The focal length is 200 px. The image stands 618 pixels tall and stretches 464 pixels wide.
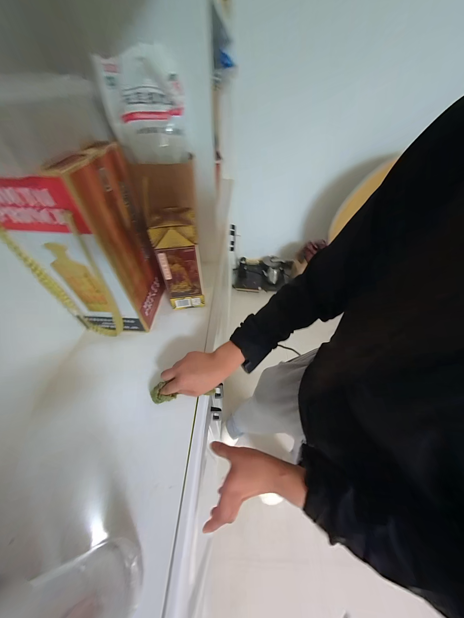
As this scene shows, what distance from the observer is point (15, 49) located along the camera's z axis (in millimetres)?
401

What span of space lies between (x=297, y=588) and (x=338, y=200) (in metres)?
2.068

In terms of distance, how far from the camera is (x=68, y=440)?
34.2 centimetres

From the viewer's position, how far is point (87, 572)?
204mm

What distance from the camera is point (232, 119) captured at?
1007mm

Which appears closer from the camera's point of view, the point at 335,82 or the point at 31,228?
the point at 31,228

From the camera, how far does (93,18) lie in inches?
18.85

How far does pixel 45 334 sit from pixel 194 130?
0.801 metres

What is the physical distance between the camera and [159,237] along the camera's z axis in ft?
1.195

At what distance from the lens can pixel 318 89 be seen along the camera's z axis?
1083mm

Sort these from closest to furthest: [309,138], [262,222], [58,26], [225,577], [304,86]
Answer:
[58,26] < [225,577] < [304,86] < [309,138] < [262,222]

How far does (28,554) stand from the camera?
0.241 m

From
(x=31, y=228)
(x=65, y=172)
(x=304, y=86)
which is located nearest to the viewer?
(x=65, y=172)

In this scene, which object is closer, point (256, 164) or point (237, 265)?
point (256, 164)

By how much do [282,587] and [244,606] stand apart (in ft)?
0.504

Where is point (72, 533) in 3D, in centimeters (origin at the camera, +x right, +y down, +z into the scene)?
(-20.9, 29.5, 26.0)

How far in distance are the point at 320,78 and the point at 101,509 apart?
1.753 meters

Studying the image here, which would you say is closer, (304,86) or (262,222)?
(304,86)

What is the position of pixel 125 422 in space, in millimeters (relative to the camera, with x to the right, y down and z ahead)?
(-201, 213, 373)

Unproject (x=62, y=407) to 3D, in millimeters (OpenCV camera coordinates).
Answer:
(-314, 182, 367)

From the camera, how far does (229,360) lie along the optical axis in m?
0.366

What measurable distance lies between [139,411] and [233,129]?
136.7 cm

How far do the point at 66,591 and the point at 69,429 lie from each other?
0.216 meters
